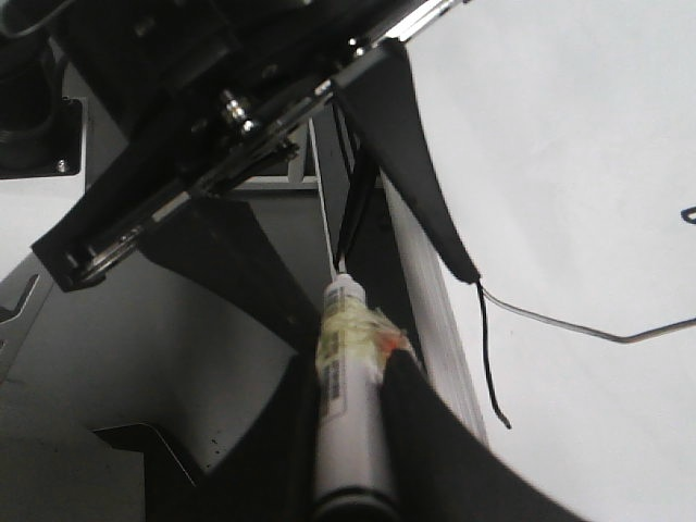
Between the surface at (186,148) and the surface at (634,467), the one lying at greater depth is the surface at (634,467).
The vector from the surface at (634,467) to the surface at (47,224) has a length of 38.2 cm.
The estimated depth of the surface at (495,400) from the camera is 24.0 cm.
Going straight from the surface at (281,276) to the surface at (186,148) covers 4.5 cm.
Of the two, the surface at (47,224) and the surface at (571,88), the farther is the surface at (47,224).
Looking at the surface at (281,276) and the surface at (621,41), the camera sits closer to the surface at (281,276).
